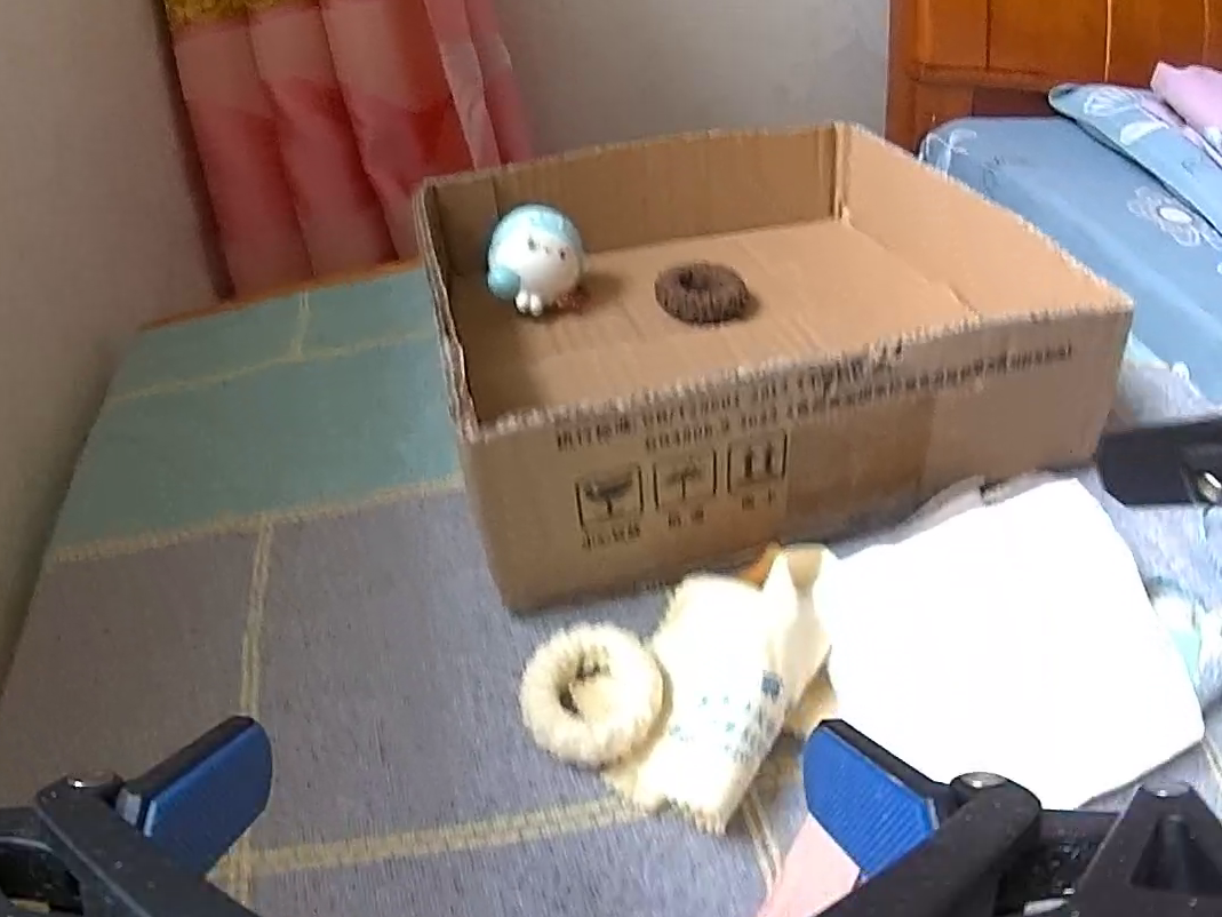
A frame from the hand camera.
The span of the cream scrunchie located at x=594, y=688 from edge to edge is 4.4 cm.
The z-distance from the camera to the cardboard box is 24.3 cm.
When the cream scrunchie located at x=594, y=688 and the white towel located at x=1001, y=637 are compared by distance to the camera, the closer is the white towel.
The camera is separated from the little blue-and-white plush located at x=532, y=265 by 38.4 cm.
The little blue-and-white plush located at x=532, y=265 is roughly 4.8 cm across.
